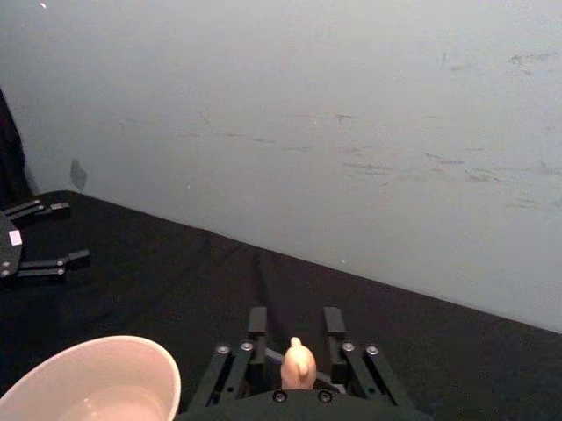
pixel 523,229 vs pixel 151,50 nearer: Pixel 523,229
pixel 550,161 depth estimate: 34 cm
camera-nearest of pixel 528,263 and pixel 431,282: Pixel 528,263
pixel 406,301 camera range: 44 cm
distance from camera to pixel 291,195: 50 cm
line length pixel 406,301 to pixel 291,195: 21 cm
